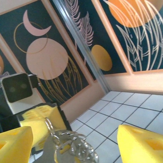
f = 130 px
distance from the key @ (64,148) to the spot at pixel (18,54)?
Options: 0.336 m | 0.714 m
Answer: 0.714 m
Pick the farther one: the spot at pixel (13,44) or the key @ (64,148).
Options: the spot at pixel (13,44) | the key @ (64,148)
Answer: the spot at pixel (13,44)
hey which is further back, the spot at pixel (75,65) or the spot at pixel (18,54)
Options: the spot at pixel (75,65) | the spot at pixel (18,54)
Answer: the spot at pixel (75,65)
